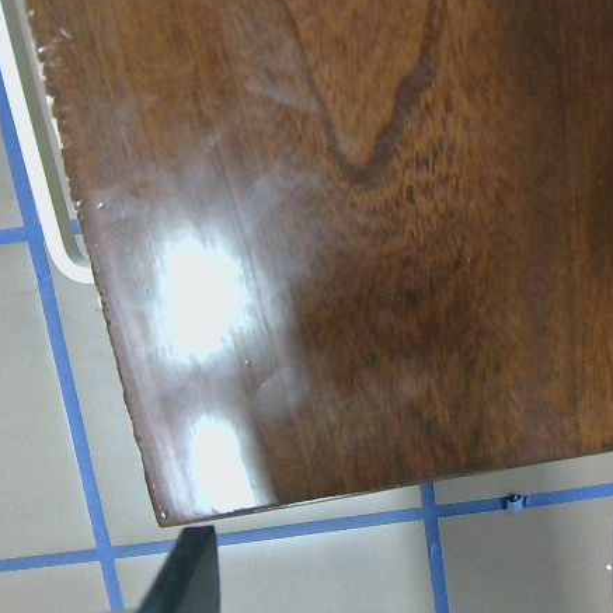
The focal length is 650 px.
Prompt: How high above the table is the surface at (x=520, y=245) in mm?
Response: around 0 millimeters

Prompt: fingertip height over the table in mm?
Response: around 82 millimeters

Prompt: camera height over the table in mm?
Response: around 228 millimeters

